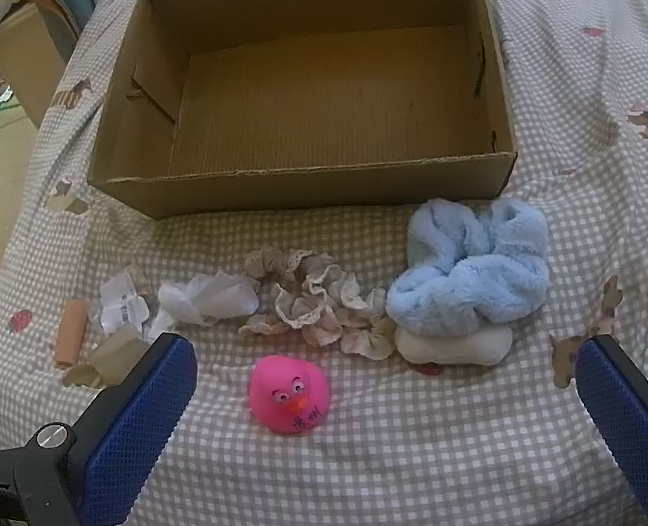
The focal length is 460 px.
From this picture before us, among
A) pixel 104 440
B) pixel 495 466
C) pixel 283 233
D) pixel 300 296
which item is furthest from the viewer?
pixel 283 233

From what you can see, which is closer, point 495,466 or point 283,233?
point 495,466

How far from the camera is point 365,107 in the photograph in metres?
0.365

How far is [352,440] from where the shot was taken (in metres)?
0.234

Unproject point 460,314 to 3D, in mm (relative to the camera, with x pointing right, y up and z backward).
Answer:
(66, -26, -217)

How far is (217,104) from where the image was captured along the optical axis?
400mm

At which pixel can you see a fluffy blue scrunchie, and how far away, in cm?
(471, 263), 22.4 cm

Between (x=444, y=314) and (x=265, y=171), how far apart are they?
0.130m

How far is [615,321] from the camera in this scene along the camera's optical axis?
0.220 meters

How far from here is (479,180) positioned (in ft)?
0.878

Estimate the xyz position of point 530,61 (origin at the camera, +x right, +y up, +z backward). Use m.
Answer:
(0.198, 0.195, -0.380)

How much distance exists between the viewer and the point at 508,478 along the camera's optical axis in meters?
0.201

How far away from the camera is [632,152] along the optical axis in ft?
0.850

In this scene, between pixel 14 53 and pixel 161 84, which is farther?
pixel 14 53

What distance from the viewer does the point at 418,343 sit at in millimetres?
241

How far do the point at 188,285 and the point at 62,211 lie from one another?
0.683 feet

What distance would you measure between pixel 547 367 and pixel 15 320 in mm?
413

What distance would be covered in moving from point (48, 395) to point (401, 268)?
0.269 meters

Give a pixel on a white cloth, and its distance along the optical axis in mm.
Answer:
[208, 300], 285 mm

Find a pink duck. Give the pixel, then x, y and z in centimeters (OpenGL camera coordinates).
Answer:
(289, 397), at (-1.9, -6.9, -22.8)

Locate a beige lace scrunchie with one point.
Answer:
(312, 300)

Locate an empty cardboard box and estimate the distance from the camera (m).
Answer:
(319,185), 0.279 m
